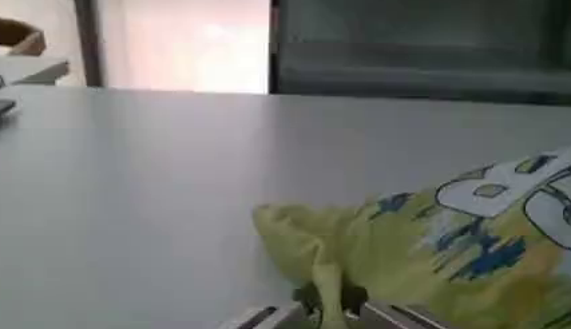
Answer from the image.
Q: what depth is the surface at <94, 19> at
Answer in meters. Use a full sentence.
A: In camera coordinates, the surface at <94, 19> has a depth of 1.675m.
Q: Please report the distance between the lens and the surface at <412, 113>. Answer in meters. Use a full sentence.
A: The distance from the camera to the surface at <412, 113> is 0.564m.
Q: Find the depth of the surface at <207, 262>. Answer in meters. Use a full sentence.
A: The distance from the camera to the surface at <207, 262> is 0.253m.
Q: Along the viewing direction, how far away is the surface at <71, 149> in meters? Use a full sentence.
A: The scene depth at the surface at <71, 149> is 0.406m.
